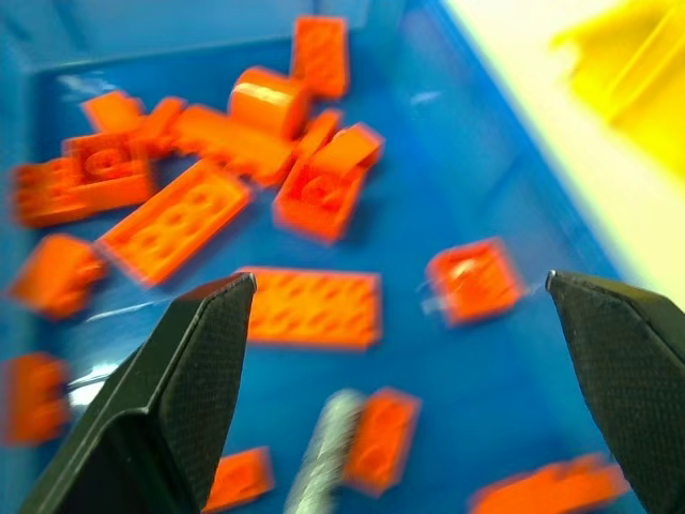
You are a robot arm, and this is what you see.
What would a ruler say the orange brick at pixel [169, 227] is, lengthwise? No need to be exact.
It's about 6 cm long.

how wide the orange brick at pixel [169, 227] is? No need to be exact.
Just about 3 cm.

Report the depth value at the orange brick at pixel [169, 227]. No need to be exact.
18 cm or so.

